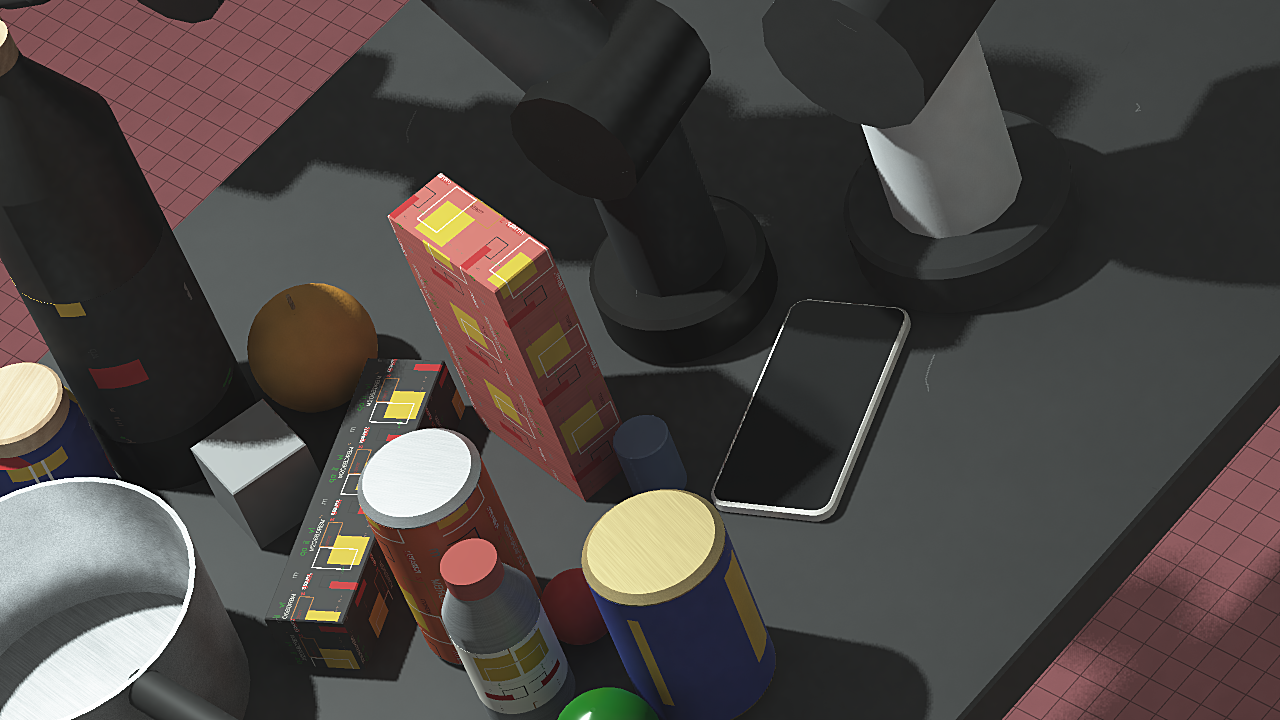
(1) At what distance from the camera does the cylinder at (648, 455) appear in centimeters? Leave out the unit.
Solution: 259
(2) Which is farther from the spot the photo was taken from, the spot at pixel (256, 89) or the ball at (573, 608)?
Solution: spot at pixel (256, 89)
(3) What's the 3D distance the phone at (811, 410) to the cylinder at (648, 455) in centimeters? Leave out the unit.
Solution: 10
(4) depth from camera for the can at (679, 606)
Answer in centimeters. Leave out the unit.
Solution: 244
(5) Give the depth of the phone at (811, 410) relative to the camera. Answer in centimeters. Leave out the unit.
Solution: 263
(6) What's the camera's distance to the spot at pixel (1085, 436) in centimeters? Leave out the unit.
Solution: 257
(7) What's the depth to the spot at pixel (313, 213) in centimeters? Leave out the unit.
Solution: 285
